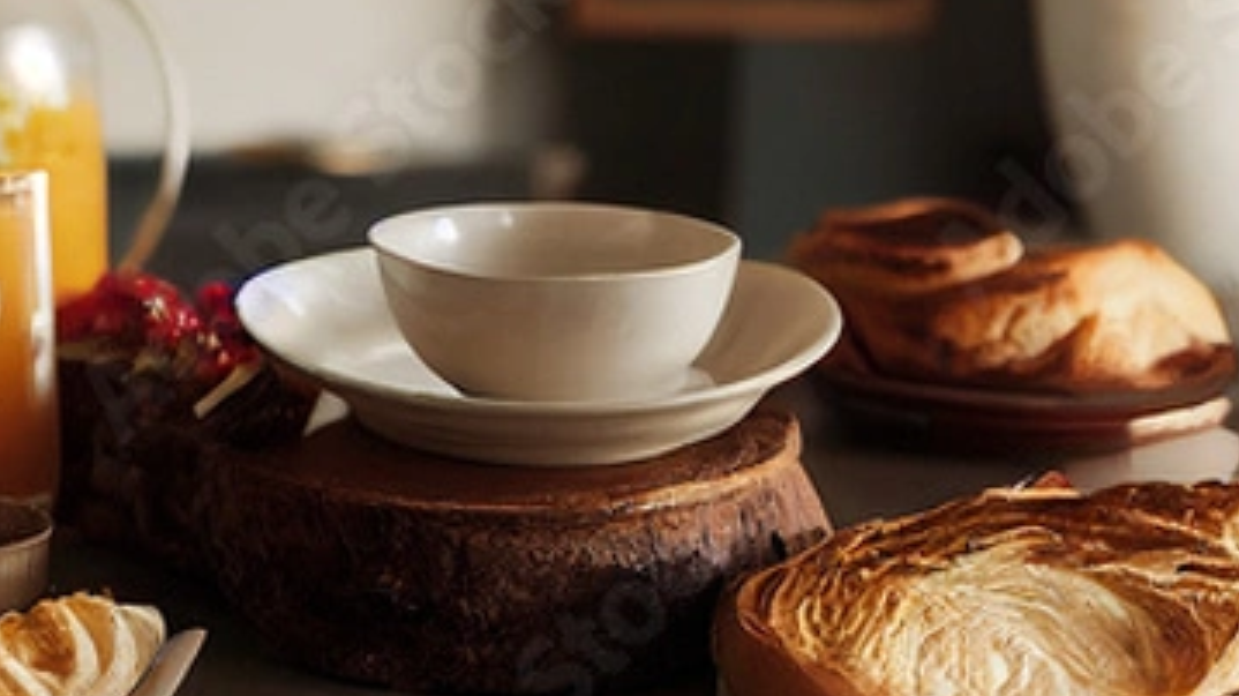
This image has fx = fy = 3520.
Measure longest side of the white saucer. Measure in centimetres.
Answer: 17 cm
How big is the wood slab platter along its longest side, in centimetres?
Answer: 18 cm
Say the depth of the wood slab platter. Measure in centimetres.
Answer: 103 cm
Quick one: depth of the white saucer, in centimetres?
Answer: 105 cm
